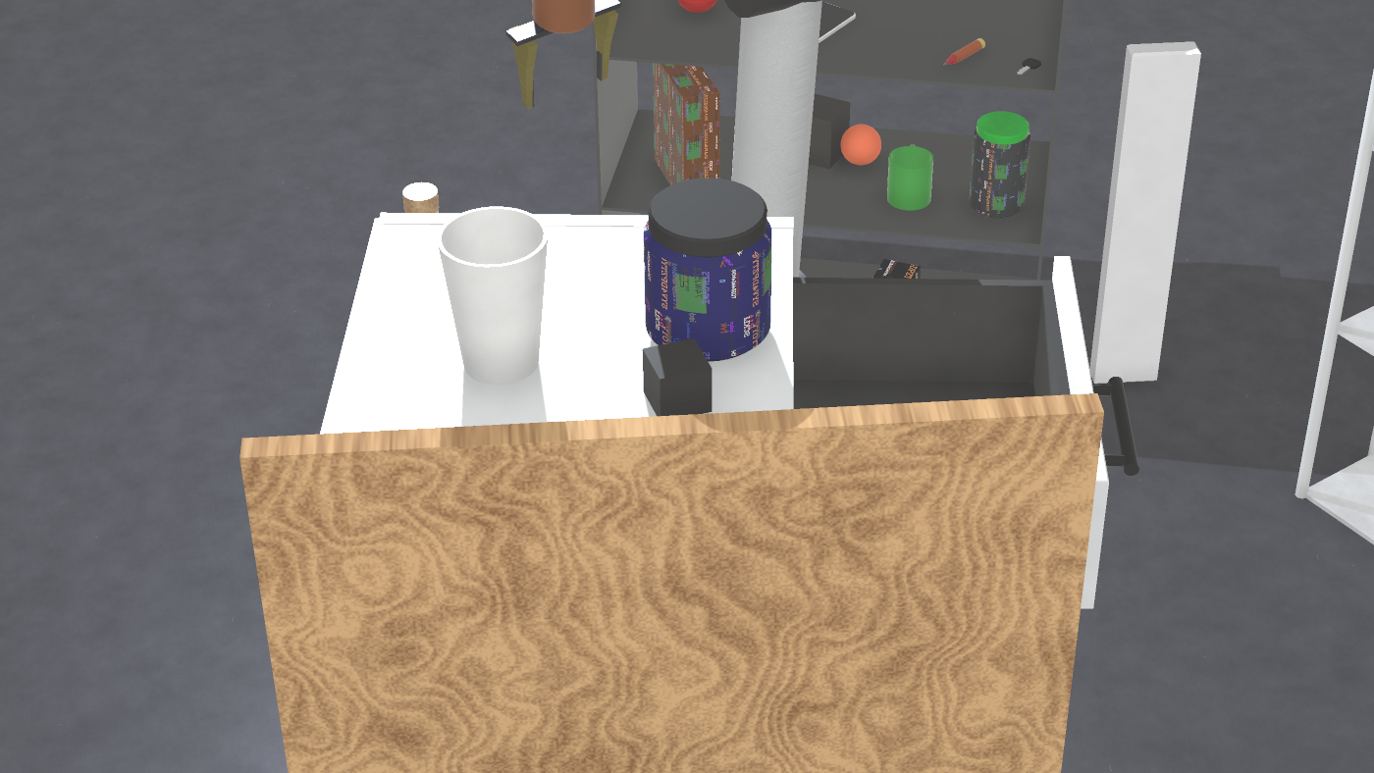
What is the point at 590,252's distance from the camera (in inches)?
69.98

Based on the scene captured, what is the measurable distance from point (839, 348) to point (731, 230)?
26.0cm

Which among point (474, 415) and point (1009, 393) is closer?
point (474, 415)

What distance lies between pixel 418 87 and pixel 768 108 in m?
2.745

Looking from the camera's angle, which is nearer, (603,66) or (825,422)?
(825,422)

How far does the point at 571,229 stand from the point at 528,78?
0.751 metres

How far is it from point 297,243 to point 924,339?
2.582 metres

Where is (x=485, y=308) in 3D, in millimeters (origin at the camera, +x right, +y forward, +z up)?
(-135, 1600, 52)

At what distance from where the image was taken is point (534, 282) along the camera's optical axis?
160.2cm

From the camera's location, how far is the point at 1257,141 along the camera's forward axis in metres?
4.510

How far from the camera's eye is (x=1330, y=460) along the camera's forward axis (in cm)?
373.7

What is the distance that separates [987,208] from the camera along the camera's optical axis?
12.398 feet

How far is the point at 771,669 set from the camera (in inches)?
63.88

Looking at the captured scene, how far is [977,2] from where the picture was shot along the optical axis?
12.435ft

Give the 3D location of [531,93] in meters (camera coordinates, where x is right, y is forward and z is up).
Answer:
(-0.165, 2.540, 0.311)

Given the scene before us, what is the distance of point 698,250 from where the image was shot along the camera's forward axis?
1608 mm

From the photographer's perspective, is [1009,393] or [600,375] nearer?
[600,375]
